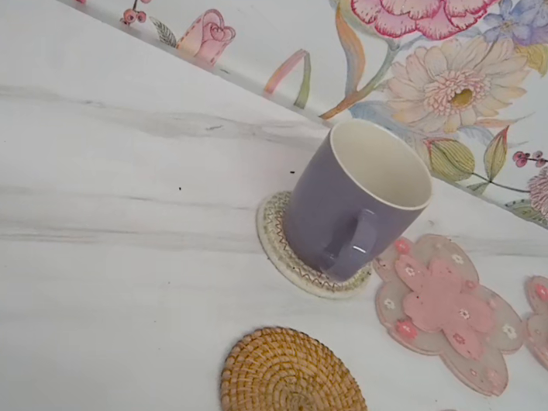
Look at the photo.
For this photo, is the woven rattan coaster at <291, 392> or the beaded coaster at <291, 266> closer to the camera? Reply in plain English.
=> Of the woven rattan coaster at <291, 392> and the beaded coaster at <291, 266>, the shallower in depth is the woven rattan coaster.
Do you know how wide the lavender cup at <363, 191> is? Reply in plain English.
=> The estimated width of the lavender cup at <363, 191> is 0.081 m.
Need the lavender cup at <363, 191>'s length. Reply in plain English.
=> A ruler laid along the lavender cup at <363, 191> would read about 0.116 m.
